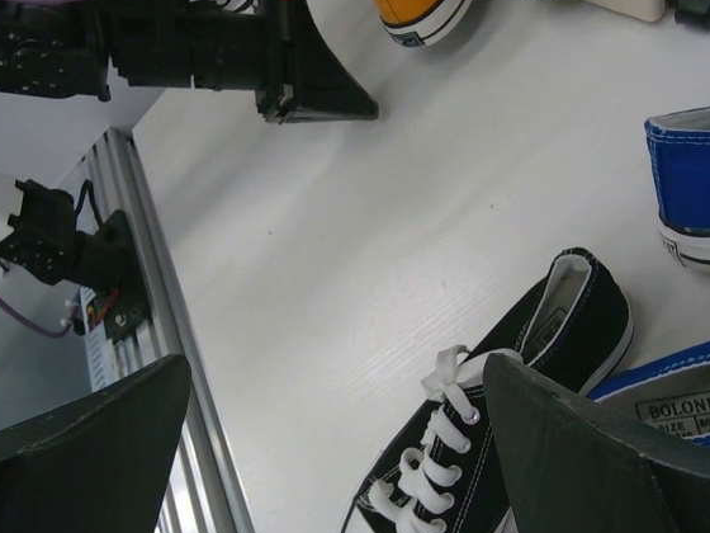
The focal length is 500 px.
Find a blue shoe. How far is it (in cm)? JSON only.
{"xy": [700, 149], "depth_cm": 22.5}
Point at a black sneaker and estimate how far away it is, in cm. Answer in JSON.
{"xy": [427, 517], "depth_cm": 26.9}
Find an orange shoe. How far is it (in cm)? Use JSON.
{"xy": [416, 17], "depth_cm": 38.4}
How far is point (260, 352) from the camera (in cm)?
45.6
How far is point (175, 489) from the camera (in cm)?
45.8
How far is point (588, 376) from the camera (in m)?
0.268
